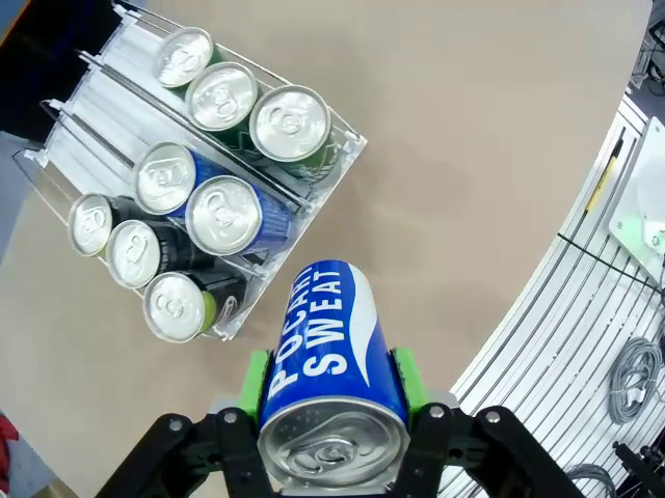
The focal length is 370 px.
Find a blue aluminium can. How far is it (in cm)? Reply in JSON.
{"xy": [334, 414], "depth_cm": 9.9}
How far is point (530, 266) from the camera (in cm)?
35.6
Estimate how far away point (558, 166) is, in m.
0.35
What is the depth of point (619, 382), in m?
0.46
